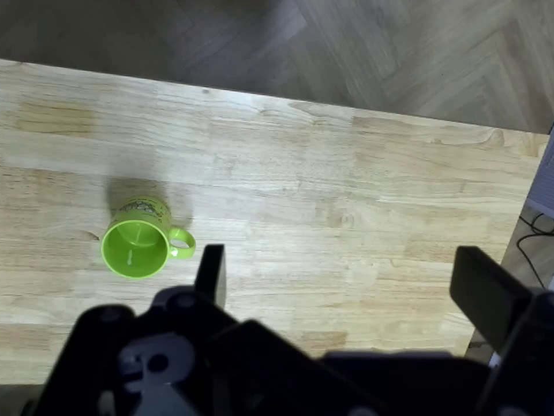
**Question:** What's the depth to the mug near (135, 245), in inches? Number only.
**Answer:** 24.3

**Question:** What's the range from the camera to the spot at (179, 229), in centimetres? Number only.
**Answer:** 61.8

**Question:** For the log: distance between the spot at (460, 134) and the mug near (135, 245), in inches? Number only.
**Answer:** 20.8

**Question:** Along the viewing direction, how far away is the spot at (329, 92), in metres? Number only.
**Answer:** 1.308

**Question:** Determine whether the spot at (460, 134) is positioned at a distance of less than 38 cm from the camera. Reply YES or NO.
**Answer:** NO

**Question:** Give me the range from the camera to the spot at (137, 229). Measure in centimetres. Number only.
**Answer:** 61.9

